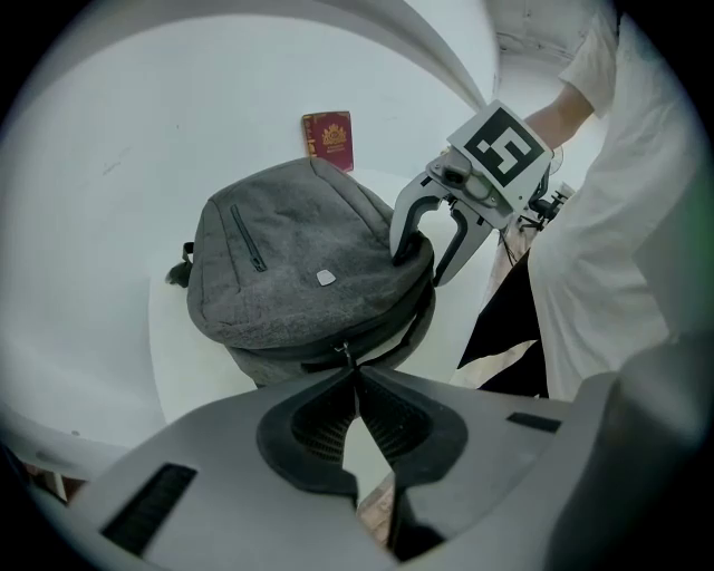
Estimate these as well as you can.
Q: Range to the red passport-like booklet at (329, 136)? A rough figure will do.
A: Looks like 44 centimeters.
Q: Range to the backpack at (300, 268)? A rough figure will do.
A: Looks like 21 centimeters.
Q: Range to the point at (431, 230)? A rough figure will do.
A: Looks like 31 centimeters.
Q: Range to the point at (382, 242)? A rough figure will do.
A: Looks like 24 centimeters.
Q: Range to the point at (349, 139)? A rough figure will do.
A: Looks like 49 centimeters.
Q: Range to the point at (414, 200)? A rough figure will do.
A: Looks like 17 centimeters.
